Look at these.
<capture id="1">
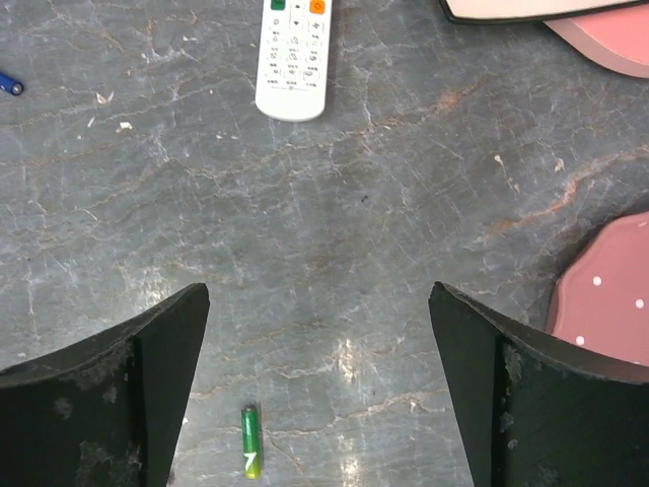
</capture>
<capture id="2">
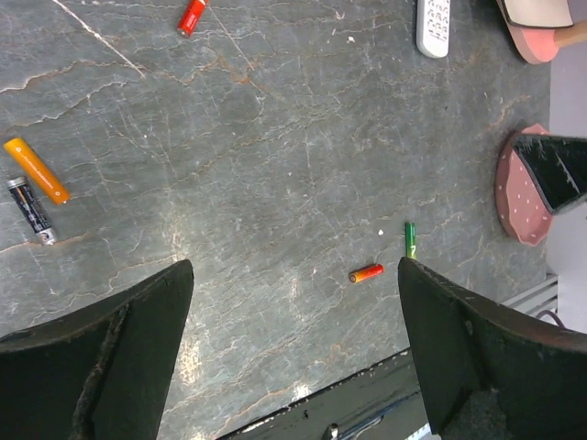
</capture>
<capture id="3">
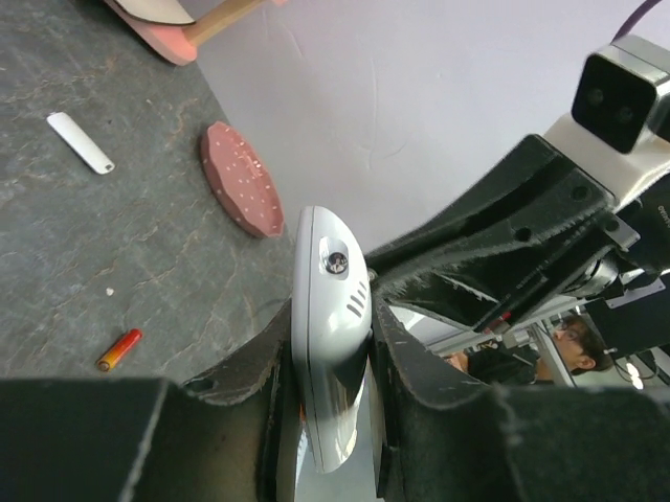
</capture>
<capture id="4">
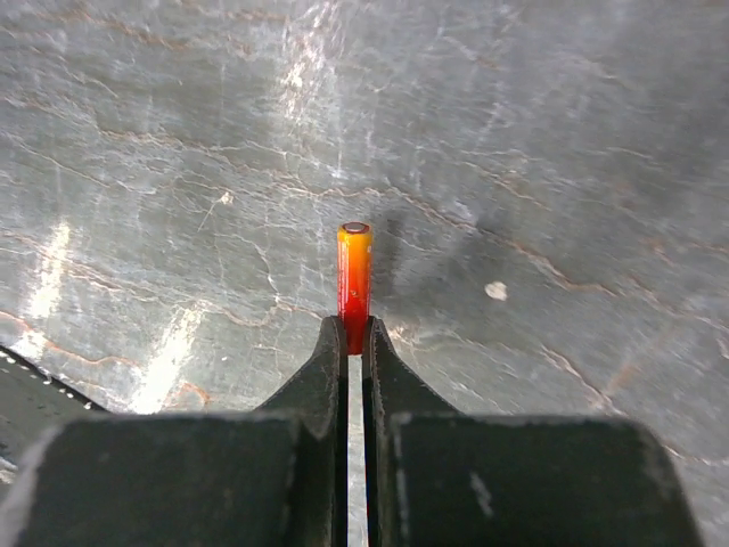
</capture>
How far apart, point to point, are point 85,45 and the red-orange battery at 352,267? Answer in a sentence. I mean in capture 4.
The distance separating point 85,45 and the red-orange battery at 352,267 is roughly 0.12 m.
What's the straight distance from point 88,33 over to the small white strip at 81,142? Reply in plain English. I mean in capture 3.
Straight-line distance, point 88,33 to the small white strip at 81,142: 0.18 m.
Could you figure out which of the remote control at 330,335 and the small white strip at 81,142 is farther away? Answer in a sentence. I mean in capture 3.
Of the remote control at 330,335 and the small white strip at 81,142, the camera is farther from the small white strip.
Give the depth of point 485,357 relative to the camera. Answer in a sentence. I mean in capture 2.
The distance from the camera to point 485,357 comes out to 0.08 m.
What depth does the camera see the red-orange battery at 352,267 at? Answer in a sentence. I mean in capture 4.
The red-orange battery at 352,267 is at a depth of 0.13 m.
